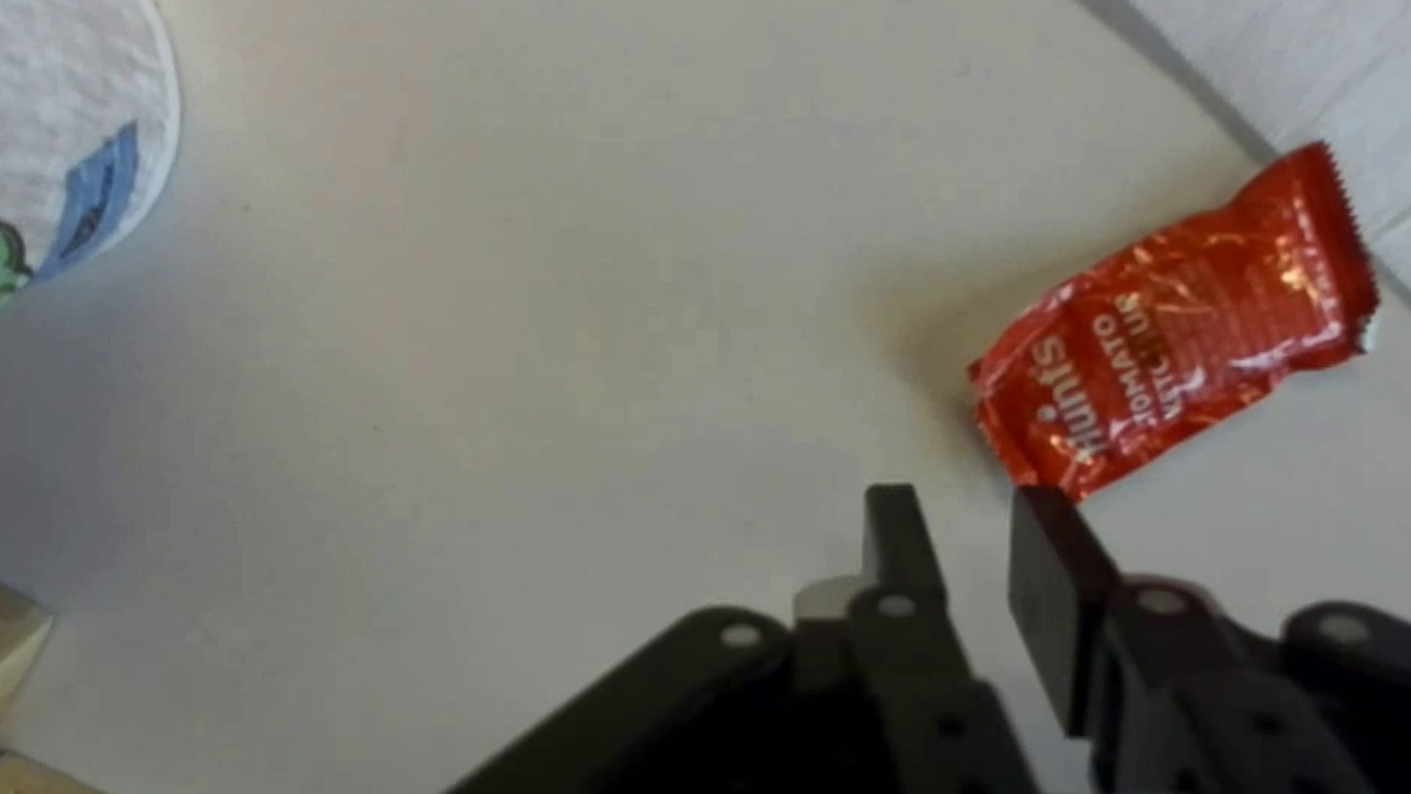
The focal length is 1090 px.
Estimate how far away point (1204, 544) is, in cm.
20.0
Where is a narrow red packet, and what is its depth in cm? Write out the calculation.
Position in the image: (1226, 303)
Edges: (983, 432), (1358, 236)
Size in pixels = √((1358 − 983)² + (432 − 236)²) = 423 px
Real size ≈ 6.9 cm
Depth = focal length × real size ÷ size in pixels = 1090 × 6.9 ÷ 423 = 17.8 cm
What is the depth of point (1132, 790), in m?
0.12
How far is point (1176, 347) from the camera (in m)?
0.18
